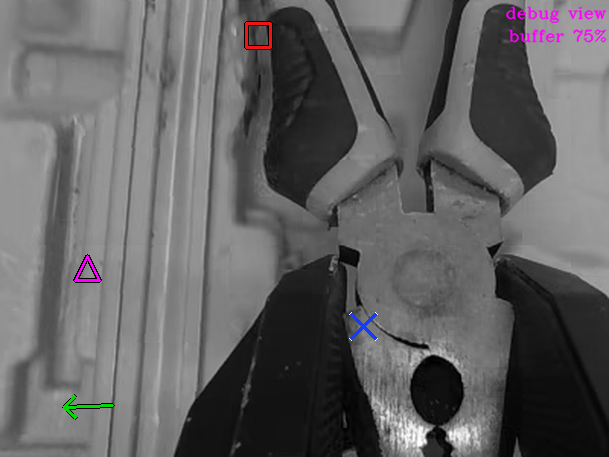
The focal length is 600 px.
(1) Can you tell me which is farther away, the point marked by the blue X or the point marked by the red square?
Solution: It's the point marked by the red square.
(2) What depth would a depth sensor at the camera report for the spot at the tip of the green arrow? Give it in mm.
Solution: That's 126 mm.
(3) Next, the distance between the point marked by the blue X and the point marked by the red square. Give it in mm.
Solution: Best guess: 73 mm.
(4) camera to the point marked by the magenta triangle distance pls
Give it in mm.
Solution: Estimated at 126 mm.
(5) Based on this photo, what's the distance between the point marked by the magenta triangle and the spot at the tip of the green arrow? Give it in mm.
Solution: Straight line: 28 mm.
